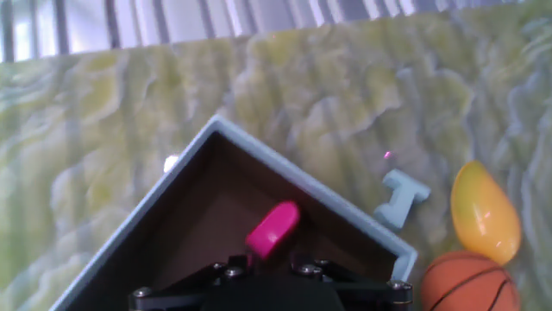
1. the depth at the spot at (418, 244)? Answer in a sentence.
The spot at (418, 244) is at a depth of 30.7 cm.
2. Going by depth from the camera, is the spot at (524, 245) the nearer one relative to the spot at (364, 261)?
No
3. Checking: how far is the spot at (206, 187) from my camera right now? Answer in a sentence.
The camera is separated from the spot at (206, 187) by 29.4 cm.
